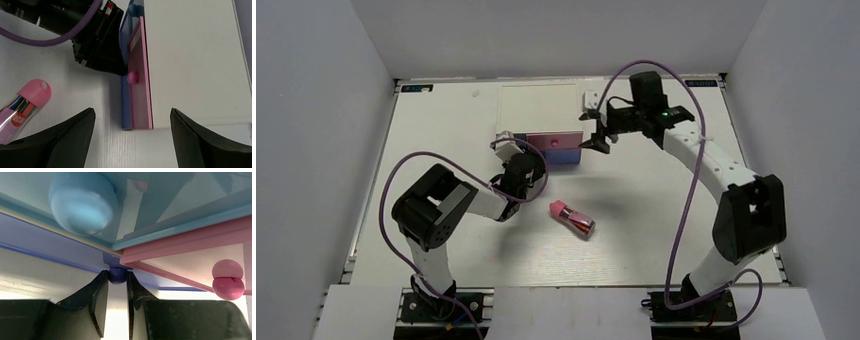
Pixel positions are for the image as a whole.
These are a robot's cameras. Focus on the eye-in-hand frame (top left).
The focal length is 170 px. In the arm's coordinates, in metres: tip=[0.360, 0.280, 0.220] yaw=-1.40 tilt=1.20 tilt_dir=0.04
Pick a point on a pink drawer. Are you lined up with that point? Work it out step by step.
Pink drawer: at (141, 95)
Where the gripper would land if it went straight down: (102, 129)
Offset right in the image ≈ 0.030 m
Offset up in the image ≈ 0.034 m
Image right, in the arm's axes = (cos(yaw), sin(yaw)) = (cos(-1.40), sin(-1.40)) = (0.170, -0.985)
Image up, in the arm's axes = (-sin(yaw), cos(yaw)) = (0.985, 0.170)
Move = offset right × image right + offset up × image up = 0.030 × (0.170, -0.985) + 0.034 × (0.985, 0.170) = (0.039, -0.024) m
Goal = tip + move = (0.360, 0.280) + (0.039, -0.024) = (0.399, 0.256) m
Length of the move = √(0.039² + (-0.024)²) = 0.046 m
Lined up (within 0.02 m)? 0.046 ≥ 0.02, so no
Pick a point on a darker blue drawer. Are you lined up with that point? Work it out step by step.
Darker blue drawer: at (125, 104)
Where the gripper would land if it went straight down: (102, 129)
Offset right in the image ≈ 0.035 m
Offset up in the image ≈ 0.045 m
Image right, in the arm's axes = (cos(yaw), sin(yaw)) = (cos(-1.40), sin(-1.40)) = (0.170, -0.985)
Image up, in the arm's axes = (-sin(yaw), cos(yaw)) = (0.985, 0.170)
Move = offset right × image right + offset up × image up = 0.035 × (0.170, -0.985) + 0.045 × (0.985, 0.170) = (0.050, -0.027) m
Goal = tip + move = (0.360, 0.280) + (0.050, -0.027) = (0.410, 0.253) m
Length of the move = √(0.050² + (-0.027)²) = 0.057 m
Lined up (within 0.02 m)? 0.057 ≥ 0.02, so no
